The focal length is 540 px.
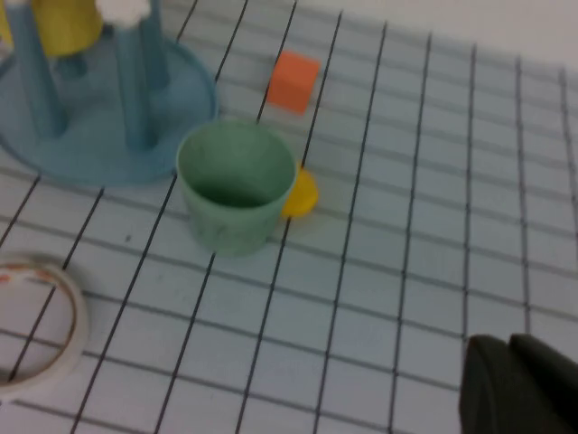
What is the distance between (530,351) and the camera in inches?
4.03

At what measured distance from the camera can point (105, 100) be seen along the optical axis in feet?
1.429

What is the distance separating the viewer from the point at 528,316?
399mm

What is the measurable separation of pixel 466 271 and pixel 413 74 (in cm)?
20.0

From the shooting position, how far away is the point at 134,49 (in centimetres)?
32.2

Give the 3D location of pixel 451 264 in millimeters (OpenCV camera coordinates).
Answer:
(127, 31, 411)

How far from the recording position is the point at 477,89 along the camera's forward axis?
510mm

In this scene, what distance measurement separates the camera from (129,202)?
15.50 inches

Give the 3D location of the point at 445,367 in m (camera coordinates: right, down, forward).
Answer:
(0.110, 0.097, 0.370)

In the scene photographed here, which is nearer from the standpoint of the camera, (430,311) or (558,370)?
(558,370)

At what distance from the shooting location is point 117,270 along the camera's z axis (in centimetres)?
36.8

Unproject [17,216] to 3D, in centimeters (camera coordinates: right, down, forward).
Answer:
(-18.2, -0.5, 38.0)

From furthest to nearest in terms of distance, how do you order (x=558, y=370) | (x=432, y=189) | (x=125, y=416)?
(x=432, y=189), (x=125, y=416), (x=558, y=370)

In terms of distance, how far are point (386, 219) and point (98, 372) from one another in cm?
23.1

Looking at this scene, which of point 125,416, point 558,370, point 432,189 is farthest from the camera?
point 432,189

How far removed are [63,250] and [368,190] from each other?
22.9 centimetres

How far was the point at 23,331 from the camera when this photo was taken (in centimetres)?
34.9

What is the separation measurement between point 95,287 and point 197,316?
6.9 centimetres

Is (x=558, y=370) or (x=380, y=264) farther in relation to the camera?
(x=380, y=264)

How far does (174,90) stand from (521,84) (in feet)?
1.066

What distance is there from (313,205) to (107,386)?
0.192 m

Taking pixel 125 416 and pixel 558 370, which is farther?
pixel 125 416

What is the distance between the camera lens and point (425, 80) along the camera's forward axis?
1.661 feet
